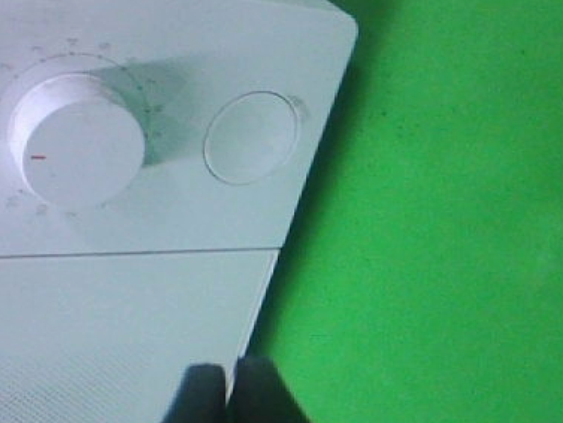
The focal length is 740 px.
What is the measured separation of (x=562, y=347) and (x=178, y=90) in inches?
5.08

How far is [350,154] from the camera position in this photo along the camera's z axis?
0.925 ft

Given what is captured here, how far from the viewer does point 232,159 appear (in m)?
0.251

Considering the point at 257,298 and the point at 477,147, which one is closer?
the point at 477,147

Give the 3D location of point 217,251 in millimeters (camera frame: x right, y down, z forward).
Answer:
(-24, 15, 274)

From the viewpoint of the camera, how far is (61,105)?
19.7 cm

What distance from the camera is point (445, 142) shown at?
0.243 metres

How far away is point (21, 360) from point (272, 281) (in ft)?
0.356

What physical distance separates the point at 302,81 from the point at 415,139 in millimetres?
43

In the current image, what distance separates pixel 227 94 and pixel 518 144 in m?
0.087

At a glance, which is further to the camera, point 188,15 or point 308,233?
point 308,233

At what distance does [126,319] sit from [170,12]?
11.7 cm

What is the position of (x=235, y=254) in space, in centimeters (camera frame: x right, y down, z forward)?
(-1.7, 1.6, 27.9)

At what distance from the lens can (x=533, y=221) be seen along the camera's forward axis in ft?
0.698

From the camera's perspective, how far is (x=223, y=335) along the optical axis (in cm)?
30.4

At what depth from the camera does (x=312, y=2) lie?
248mm

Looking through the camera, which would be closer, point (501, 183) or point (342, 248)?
point (501, 183)

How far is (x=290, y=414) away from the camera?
0.100 metres

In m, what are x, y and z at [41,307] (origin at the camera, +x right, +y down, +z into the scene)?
(-0.084, 0.033, 0.254)

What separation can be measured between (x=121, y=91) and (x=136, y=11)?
24 mm

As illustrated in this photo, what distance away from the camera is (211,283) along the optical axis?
28.3cm
